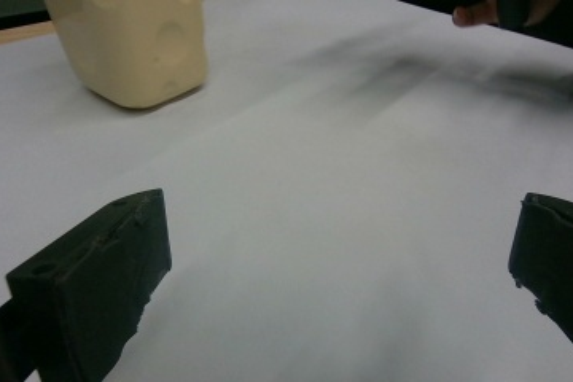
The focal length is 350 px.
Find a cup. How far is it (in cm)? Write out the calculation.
Location: (132, 48)
Opposite edges: (66, 54), (206, 54)
Size in the image = 206 - 66 = 140 px
Physical size ≈ 9.9 cm
Distance from the camera = focal length · physical size / size in the image = 350 · 9.9 / 140 = 24.8 cm
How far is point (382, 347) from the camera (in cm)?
15.0
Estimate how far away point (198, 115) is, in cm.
26.6
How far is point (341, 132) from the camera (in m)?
0.267
